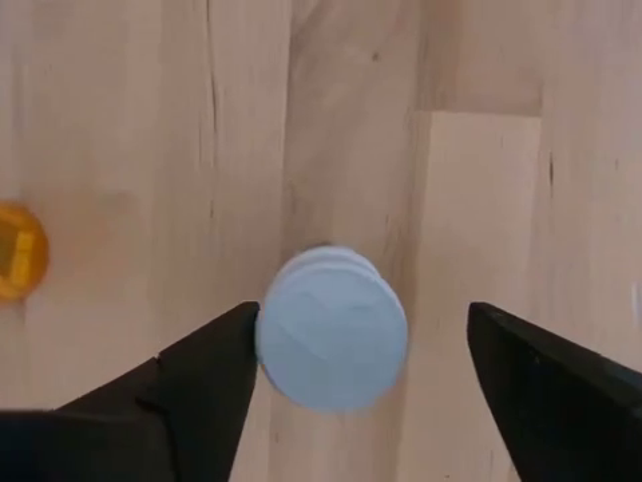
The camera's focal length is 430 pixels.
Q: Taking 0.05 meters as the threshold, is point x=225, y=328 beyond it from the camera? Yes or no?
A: Yes.
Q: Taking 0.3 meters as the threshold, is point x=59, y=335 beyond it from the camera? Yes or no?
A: No.
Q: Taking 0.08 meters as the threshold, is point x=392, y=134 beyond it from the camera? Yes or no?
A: Yes.
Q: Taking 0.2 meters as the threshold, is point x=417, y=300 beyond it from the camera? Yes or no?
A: No.
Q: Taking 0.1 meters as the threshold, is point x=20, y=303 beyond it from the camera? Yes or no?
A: Yes.
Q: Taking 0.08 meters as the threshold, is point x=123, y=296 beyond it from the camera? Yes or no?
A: Yes.
